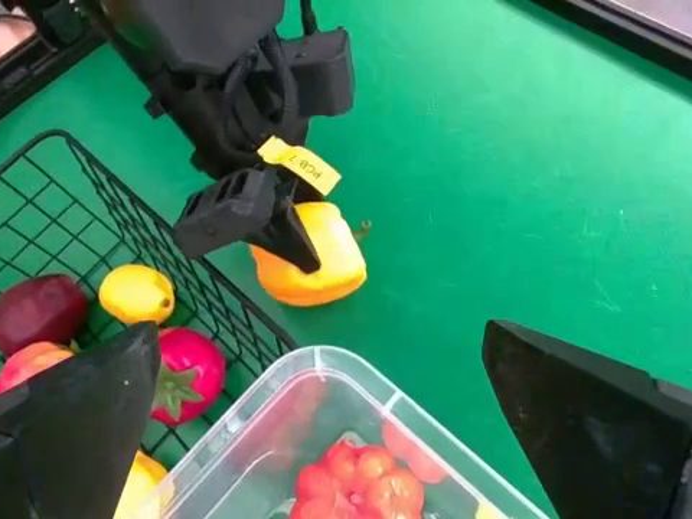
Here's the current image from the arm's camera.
the red tomato at pixel (358,483) target offset from the jaw tips: Right: 3 cm, down: 16 cm and forward: 11 cm.
